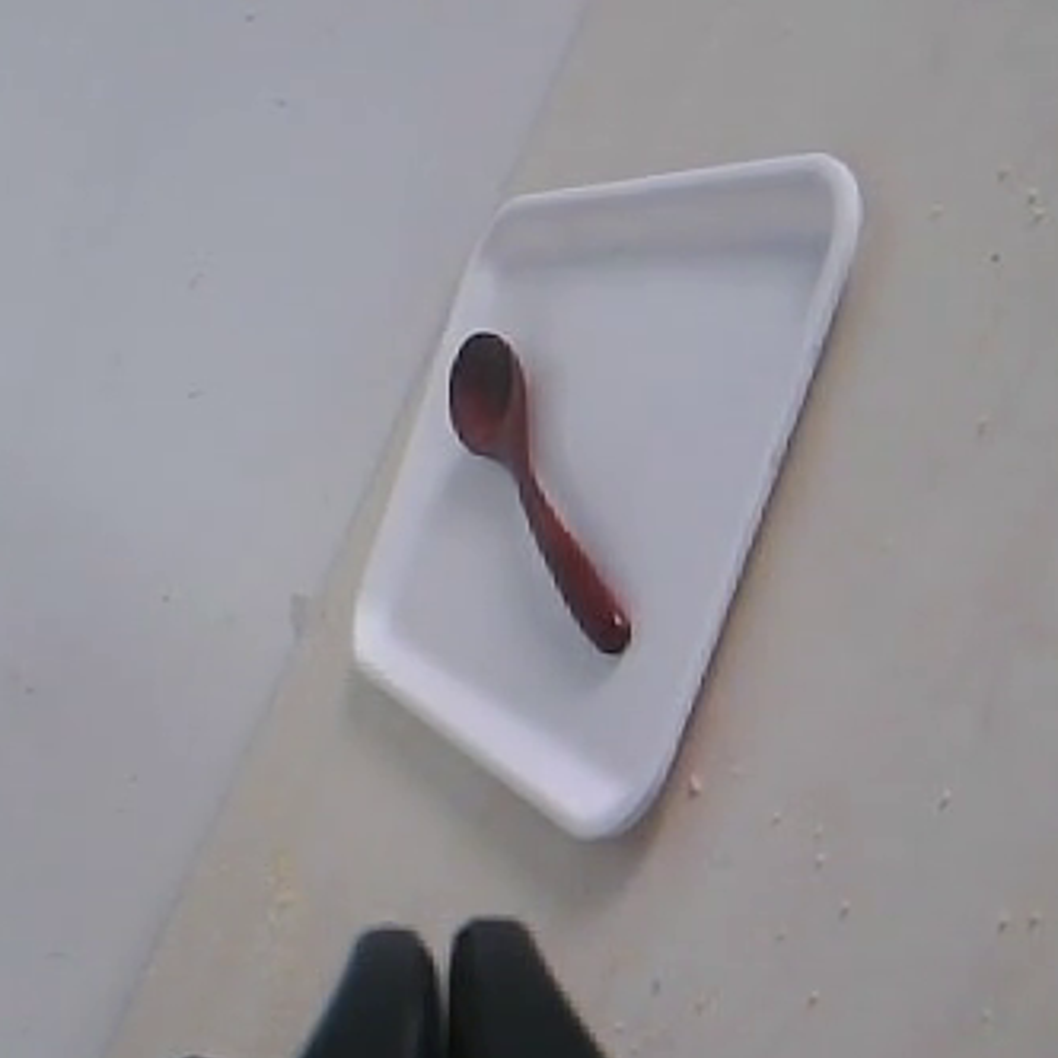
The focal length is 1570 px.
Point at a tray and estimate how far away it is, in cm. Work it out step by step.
Location: (699, 304)
Edges: (481, 765), (693, 174)
Apparent size = √((693 − 481)² + (765 − 174)²) = 628 px
Actual size ≈ 19.9 cm
Depth = focal length × actual size / apparent size = 1570 × 19.9 / 628 = 49.7 cm
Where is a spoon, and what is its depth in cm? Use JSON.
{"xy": [536, 492], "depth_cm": 53.2}
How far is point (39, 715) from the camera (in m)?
0.72
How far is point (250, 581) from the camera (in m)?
0.72
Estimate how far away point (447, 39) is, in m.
0.62
